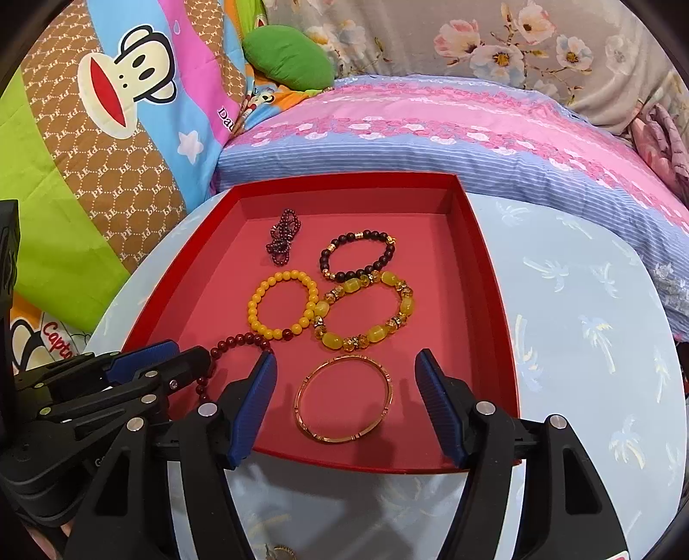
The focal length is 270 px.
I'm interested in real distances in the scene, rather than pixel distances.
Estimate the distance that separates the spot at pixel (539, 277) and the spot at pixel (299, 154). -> 35.2 cm.
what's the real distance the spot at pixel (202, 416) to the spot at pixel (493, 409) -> 9.3 cm.
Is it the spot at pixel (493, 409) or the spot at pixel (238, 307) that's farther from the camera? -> The spot at pixel (238, 307).
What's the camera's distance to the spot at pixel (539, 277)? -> 18.8 cm.
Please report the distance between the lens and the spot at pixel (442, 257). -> 21.8 cm.
